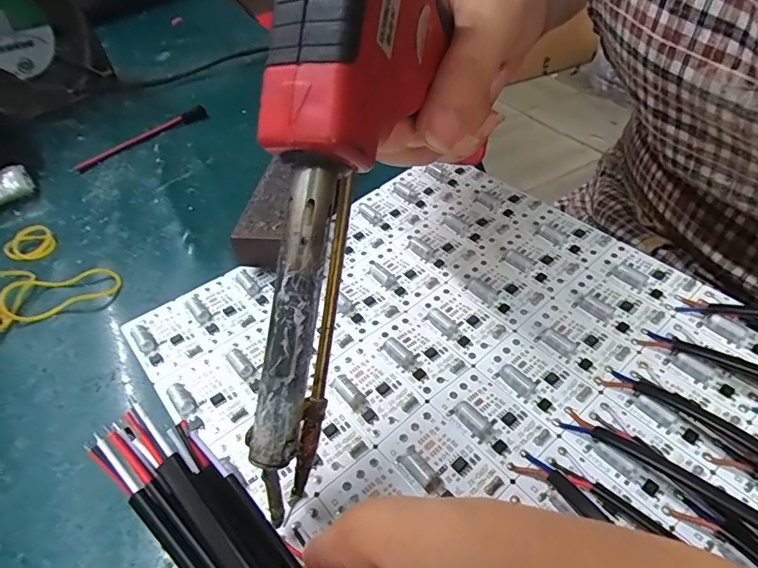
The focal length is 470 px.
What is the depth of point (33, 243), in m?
0.253
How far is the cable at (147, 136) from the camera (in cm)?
33.9
